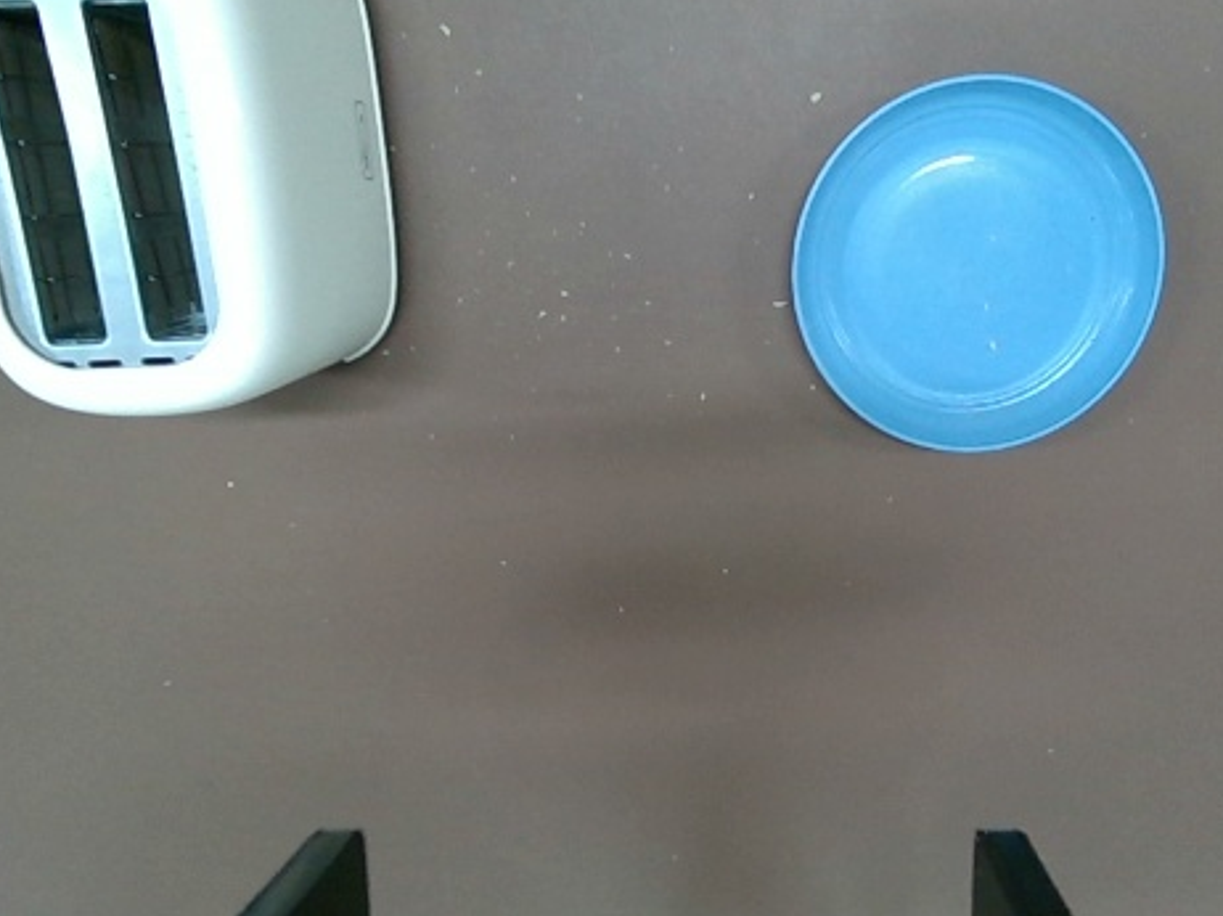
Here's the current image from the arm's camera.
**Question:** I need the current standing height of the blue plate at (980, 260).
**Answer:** 18 millimetres

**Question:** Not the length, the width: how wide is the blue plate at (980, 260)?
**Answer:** 197 millimetres

